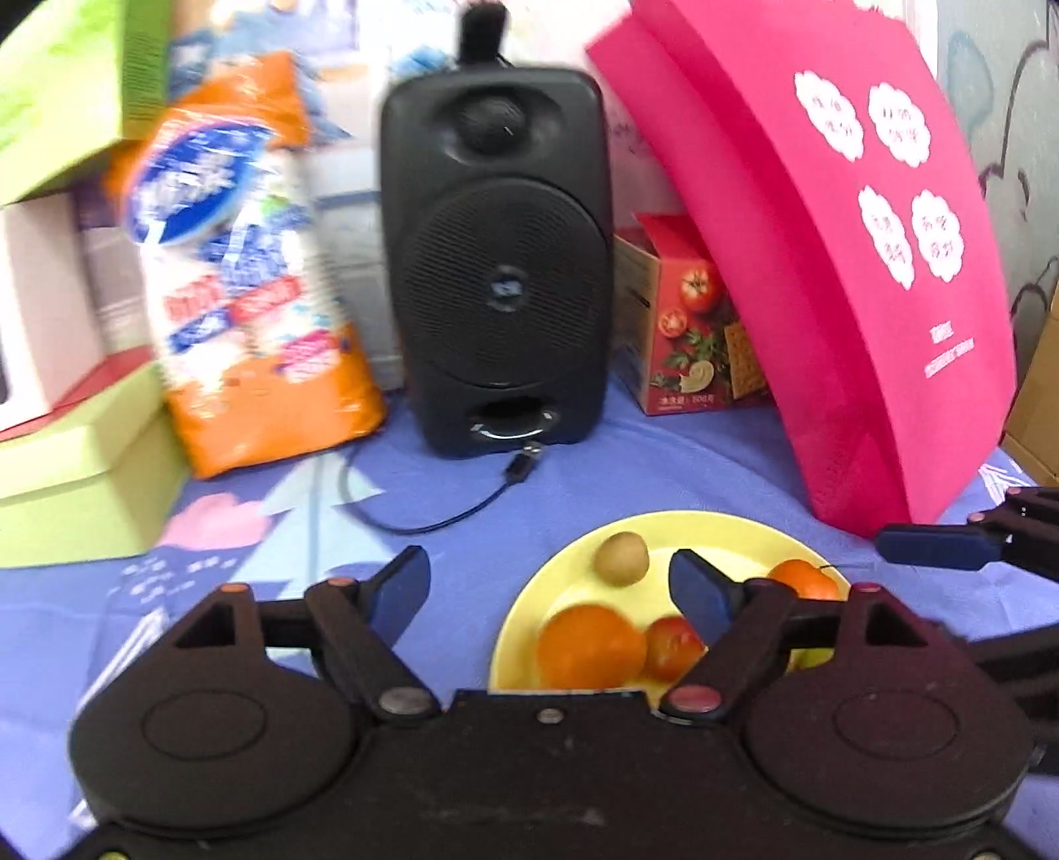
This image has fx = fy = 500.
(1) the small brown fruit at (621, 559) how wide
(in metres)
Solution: Approximately 0.028 metres.
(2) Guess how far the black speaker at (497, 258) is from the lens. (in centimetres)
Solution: 24.2 centimetres, roughly.
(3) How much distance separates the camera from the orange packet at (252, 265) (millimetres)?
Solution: That's 247 millimetres.
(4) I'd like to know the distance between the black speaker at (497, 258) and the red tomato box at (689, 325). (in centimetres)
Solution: 13.5 centimetres
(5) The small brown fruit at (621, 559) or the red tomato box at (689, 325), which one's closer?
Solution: It's the small brown fruit.
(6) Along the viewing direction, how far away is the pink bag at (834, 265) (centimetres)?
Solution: Close to 20.5 centimetres.
